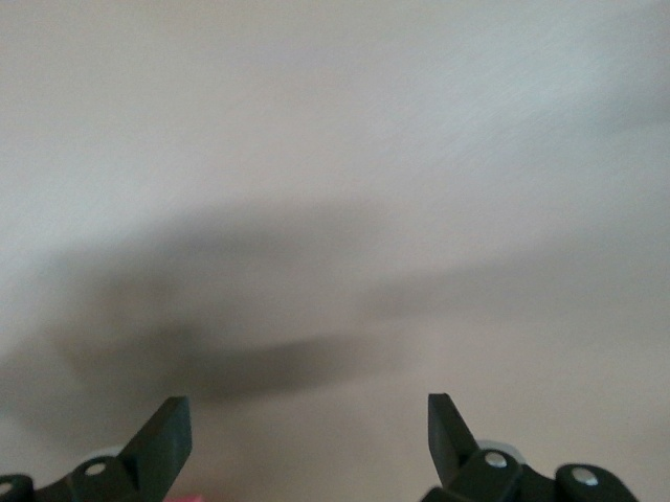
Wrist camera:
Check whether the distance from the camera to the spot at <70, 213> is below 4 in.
No
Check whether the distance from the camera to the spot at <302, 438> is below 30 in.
Yes
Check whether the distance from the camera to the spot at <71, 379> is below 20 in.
Yes
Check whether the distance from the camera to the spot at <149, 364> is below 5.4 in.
No
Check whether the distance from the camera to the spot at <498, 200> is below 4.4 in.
No
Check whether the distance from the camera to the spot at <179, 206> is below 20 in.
Yes
